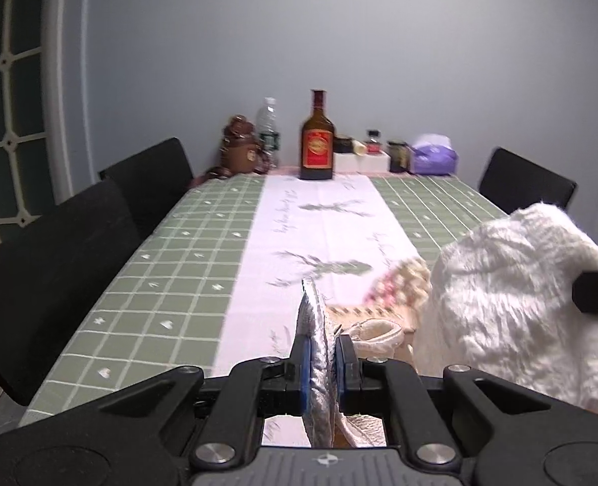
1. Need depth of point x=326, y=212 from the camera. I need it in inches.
It's about 31.6 inches away.
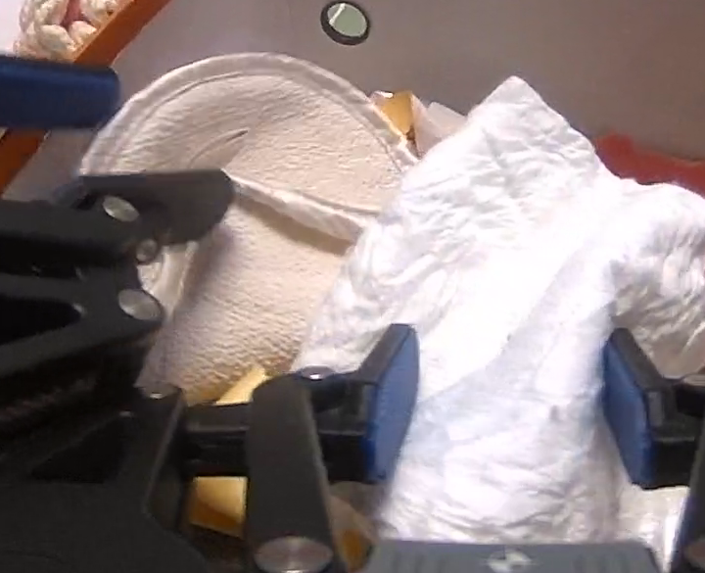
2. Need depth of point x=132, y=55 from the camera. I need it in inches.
It's about 8.6 inches away.
